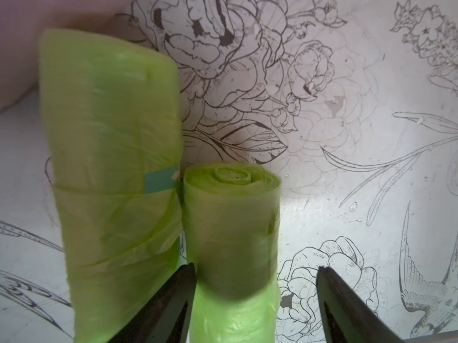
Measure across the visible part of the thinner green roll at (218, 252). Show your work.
True span ≈ 4.5 cm
Edge pixels: (187, 252), (277, 252)
Apparent span = 277 - 187 = 90 px
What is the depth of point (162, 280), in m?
0.092
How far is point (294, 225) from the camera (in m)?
0.148
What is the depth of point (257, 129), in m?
0.124
